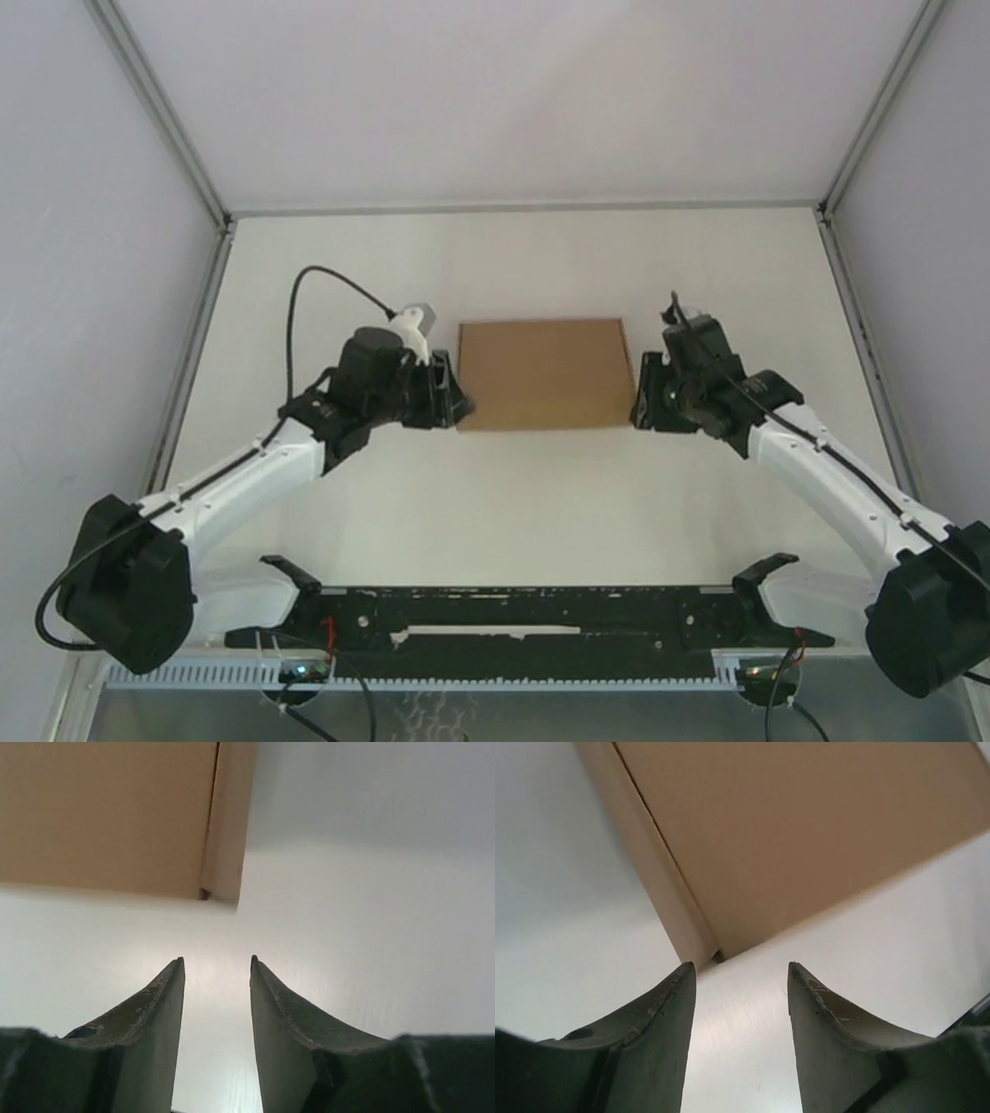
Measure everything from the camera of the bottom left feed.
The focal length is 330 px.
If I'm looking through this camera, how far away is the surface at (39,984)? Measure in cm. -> 30.6cm.
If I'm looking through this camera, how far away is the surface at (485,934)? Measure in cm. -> 22.1cm.
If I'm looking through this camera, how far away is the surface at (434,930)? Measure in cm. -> 22.6cm.
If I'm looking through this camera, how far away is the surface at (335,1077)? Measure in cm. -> 4.9cm.
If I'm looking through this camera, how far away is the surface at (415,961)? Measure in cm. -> 23.4cm.
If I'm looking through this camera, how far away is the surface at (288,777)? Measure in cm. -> 21.6cm.
